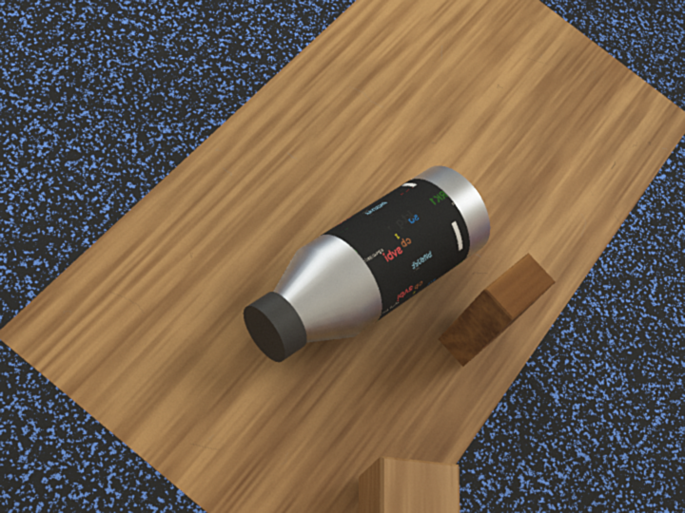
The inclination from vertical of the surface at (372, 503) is 0°.
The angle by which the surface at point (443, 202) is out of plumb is 89°.
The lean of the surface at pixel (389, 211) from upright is 60°.
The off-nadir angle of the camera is 31°.
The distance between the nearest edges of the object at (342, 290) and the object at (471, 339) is 2.0 cm.
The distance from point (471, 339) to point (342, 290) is 7.5 cm.
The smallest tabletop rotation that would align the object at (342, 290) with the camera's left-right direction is 40°.
